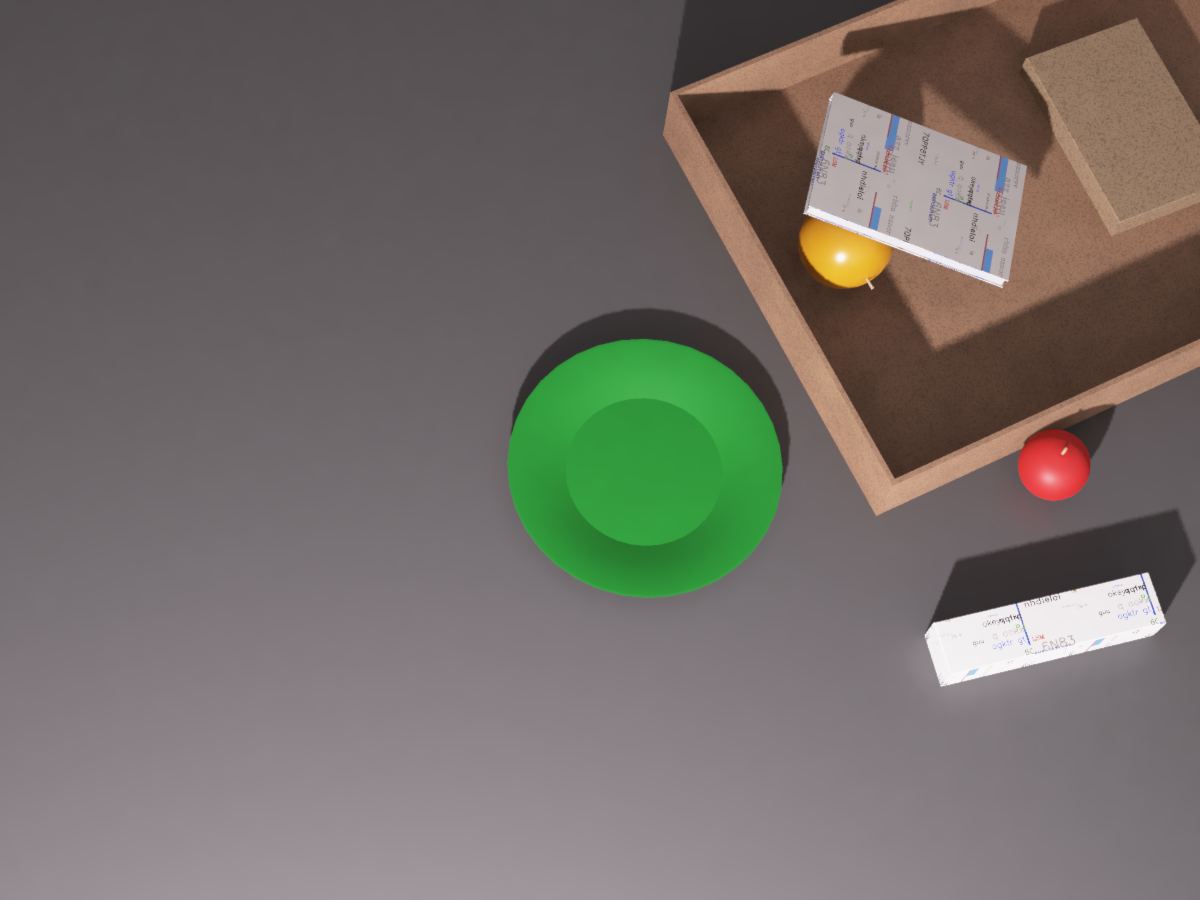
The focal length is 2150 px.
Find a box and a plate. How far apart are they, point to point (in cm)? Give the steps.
Box: pixel (1044, 628), depth ≈ 174.5 cm
Plate: pixel (645, 468), depth ≈ 181.2 cm
Difference in the image plane ≈ 34.8 cm
Depth difference = 181.2 - 174.5 = 6.7 cm
Distance = √(difference in the image plane² + depth difference²) = √(34.8² + 6.7²) = 35.4 cm
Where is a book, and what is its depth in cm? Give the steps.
Position in the image: (916, 190)
Opposite edges: (817, 152), (1016, 226)
Size in pixels = √((1016 - 817)² + (226 - 152)²) = 212 px
True size ≈ 18.5 cm
Depth = focal length · true size / size in pixels = 2150 · 18.5 / 212 = 187.6 cm
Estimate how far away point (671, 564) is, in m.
1.776
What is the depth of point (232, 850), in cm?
168.3
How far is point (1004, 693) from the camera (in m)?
1.765
